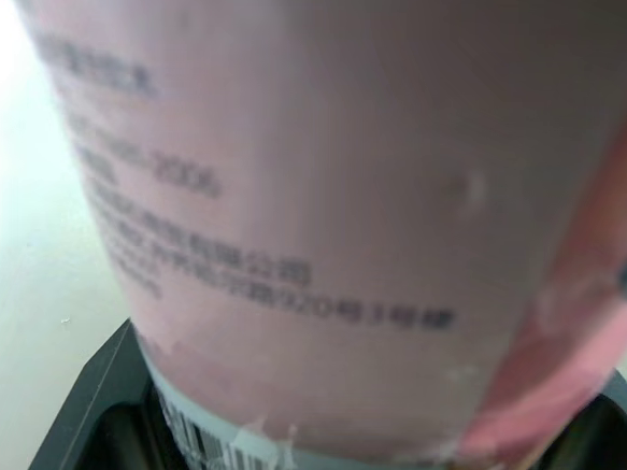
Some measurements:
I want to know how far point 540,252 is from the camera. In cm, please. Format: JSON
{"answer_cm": 5.1}

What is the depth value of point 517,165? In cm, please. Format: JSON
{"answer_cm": 4.6}

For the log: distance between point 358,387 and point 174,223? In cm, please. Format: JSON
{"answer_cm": 3.1}

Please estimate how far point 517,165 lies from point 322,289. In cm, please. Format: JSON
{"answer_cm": 2.6}

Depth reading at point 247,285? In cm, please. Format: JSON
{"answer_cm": 5.1}

